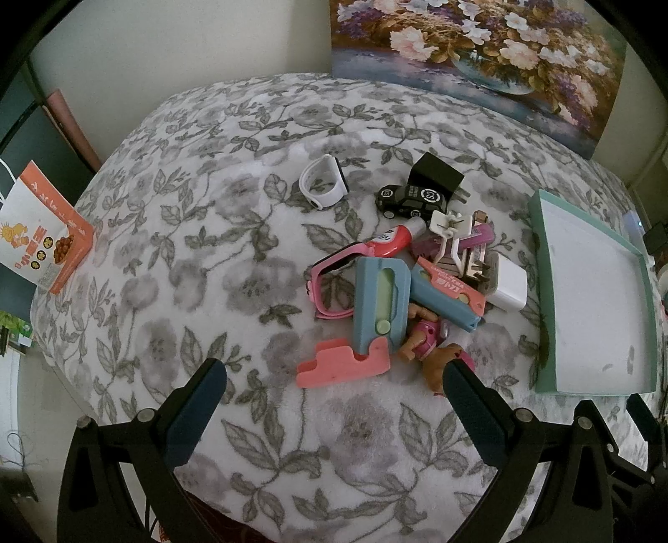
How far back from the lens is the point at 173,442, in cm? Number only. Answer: 5.8
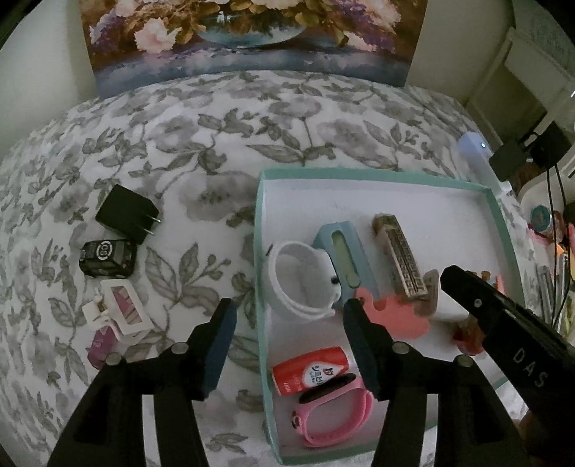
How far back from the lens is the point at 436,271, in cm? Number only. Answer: 16.6
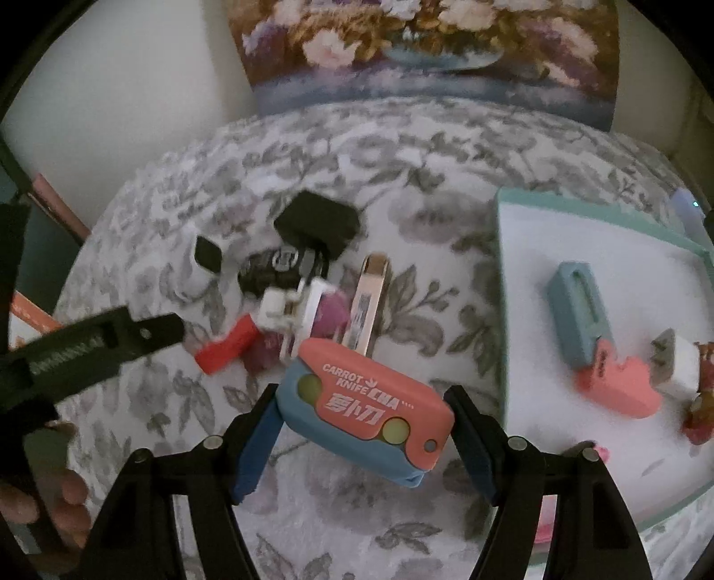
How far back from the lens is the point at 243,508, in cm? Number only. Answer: 13.4
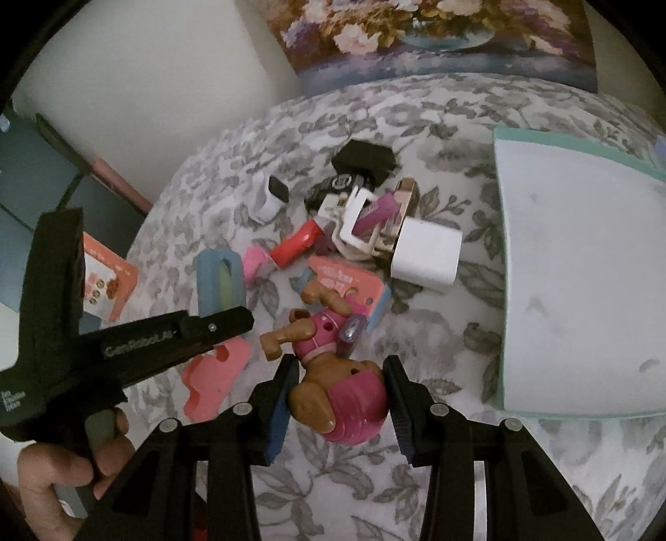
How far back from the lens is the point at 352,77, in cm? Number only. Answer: 35.6
